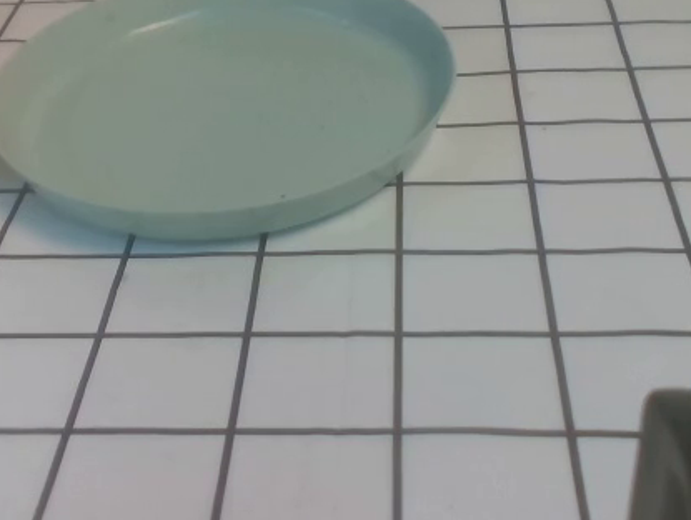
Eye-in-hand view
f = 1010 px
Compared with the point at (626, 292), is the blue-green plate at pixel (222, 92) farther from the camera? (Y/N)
Y
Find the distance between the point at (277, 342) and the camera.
About 31.6 cm
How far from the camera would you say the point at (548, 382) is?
About 29.8 cm
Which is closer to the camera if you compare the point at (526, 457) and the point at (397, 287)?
The point at (526, 457)
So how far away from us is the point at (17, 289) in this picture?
About 34.2 cm
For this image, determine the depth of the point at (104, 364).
About 31.2 cm
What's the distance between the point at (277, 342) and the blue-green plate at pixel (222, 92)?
About 15.2 cm
